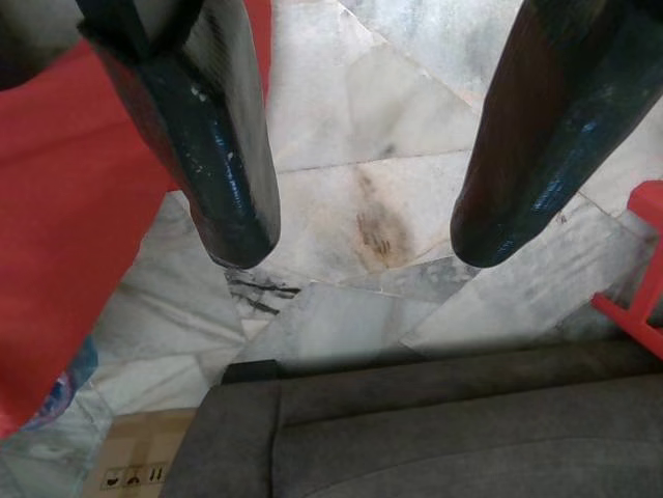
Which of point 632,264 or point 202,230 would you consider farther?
point 632,264

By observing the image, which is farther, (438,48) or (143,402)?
(143,402)

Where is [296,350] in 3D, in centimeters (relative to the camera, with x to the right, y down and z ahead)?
(-9.3, 23.9, 102.7)

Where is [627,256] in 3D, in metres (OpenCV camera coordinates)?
(0.677, 0.004, 0.932)

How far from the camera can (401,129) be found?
749mm

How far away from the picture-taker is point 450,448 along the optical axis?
0.74 m

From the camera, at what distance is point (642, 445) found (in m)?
0.72

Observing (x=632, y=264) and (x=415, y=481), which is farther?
(x=632, y=264)

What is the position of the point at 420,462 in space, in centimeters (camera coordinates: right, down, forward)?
(15.5, 37.3, 73.2)

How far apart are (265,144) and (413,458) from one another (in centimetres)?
77.6

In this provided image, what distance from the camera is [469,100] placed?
2.383ft

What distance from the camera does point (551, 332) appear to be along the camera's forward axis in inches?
41.14

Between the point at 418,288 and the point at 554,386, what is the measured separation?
1.141 feet

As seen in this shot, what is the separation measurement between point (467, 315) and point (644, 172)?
1.563ft

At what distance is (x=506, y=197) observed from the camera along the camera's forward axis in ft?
0.24

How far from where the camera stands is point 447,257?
90.5cm

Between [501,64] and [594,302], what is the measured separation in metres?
1.10

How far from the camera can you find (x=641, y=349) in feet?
3.01

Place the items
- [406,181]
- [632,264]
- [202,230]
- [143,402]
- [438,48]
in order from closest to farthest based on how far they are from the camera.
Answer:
[202,230]
[438,48]
[406,181]
[632,264]
[143,402]

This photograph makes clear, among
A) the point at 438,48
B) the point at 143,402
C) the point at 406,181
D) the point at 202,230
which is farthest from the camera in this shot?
the point at 143,402

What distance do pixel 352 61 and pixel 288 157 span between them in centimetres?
20.1

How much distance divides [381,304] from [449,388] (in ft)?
0.77

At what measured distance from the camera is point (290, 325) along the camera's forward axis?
98.2cm
